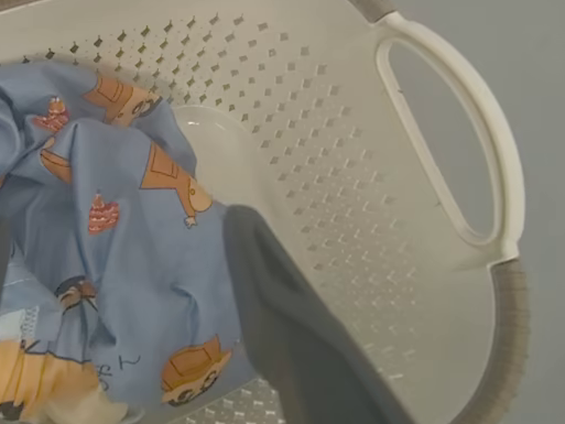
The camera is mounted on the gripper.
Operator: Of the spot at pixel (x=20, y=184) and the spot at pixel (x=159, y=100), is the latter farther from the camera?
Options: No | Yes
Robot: Yes
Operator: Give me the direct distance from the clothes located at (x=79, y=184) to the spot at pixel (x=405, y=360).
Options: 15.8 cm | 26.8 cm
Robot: 15.8 cm
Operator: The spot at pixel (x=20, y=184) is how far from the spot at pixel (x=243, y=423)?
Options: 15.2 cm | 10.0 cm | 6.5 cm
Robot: 15.2 cm
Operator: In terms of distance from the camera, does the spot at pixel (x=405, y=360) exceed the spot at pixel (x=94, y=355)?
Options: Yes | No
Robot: Yes
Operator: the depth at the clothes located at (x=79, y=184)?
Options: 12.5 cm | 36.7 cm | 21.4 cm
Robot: 21.4 cm
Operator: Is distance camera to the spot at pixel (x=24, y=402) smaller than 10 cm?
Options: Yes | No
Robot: No
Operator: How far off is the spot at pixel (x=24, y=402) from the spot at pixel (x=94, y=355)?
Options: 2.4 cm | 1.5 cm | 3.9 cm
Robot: 3.9 cm
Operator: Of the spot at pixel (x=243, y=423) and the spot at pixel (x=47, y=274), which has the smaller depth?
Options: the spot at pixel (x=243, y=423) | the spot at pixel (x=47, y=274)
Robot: the spot at pixel (x=47, y=274)
